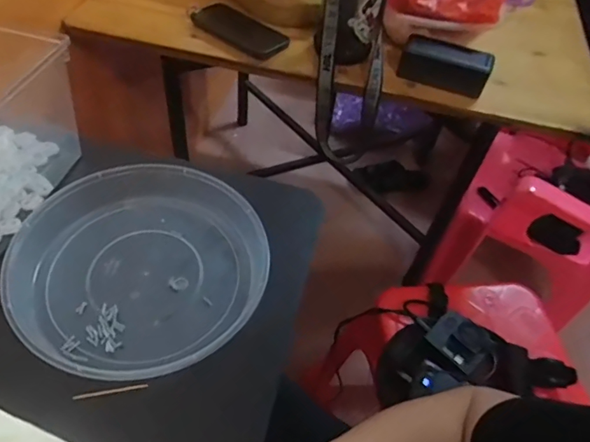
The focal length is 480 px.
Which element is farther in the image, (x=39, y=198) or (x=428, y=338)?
(x=428, y=338)

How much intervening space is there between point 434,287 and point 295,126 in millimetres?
899

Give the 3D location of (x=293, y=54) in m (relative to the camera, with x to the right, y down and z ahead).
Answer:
(-0.003, -0.285, 0.819)

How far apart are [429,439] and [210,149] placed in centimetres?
145.6

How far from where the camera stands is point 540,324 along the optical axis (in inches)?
32.29

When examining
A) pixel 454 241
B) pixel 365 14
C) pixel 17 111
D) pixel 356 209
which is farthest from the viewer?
pixel 356 209

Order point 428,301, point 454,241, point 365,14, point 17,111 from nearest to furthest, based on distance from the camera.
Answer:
point 17,111 < point 365,14 < point 428,301 < point 454,241

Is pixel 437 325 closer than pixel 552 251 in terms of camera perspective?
Yes

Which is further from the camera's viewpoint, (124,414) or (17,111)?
(17,111)

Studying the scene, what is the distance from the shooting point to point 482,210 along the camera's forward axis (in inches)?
46.70

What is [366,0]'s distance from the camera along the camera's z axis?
705 millimetres

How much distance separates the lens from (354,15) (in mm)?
710

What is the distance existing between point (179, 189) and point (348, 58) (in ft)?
1.241

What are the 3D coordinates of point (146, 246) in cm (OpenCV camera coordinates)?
(-15.3, 2.6, 48.6)

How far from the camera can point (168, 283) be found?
0.463 metres

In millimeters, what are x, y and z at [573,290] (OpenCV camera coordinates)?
(710, 179, 1267)

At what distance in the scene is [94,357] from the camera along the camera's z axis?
0.405m

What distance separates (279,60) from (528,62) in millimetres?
441

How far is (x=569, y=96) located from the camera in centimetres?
87.7

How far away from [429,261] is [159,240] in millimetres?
1014

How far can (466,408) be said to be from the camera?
0.402m

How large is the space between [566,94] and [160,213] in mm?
754

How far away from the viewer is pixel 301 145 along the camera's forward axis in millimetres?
1660
